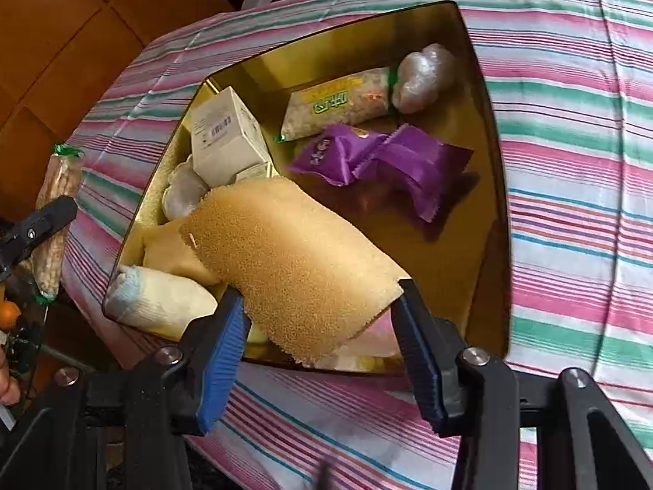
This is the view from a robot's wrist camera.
Could you tell me whether the tan sponge would fit into a gap 7 cm wide?
Options: Yes | No

Yes

Distance from camera: which is greater, the white carton seen at [227, 137] or the gold box?
Options: the white carton | the gold box

the white carton

Compute the norm of the vector from the purple foil pouch seen at [333, 156] to the tan sponge seen at [311, 279].
Options: 3 cm | 5 cm | 9 cm | 15 cm

15 cm

How far is the tan sponge from me, looking through this camera?
Options: 10 cm | 7 cm | 14 cm

10 cm

What distance is there between the gold box seen at [456, 261] and the white carton seen at [227, 137]?
Options: 10 cm | 19 cm

19 cm

